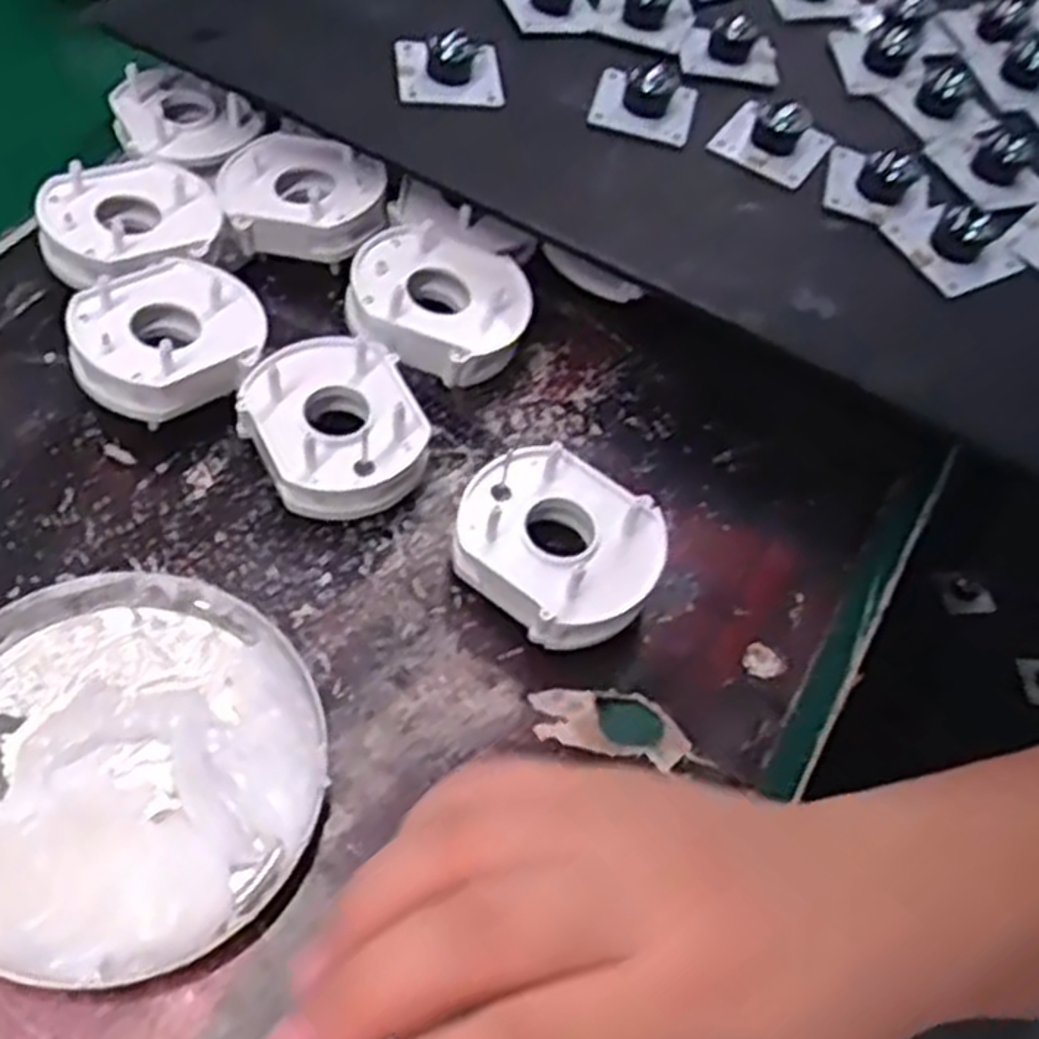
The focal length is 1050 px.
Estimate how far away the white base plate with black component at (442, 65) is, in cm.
45.1
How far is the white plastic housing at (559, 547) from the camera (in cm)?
36.9
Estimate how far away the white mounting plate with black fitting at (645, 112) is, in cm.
45.4
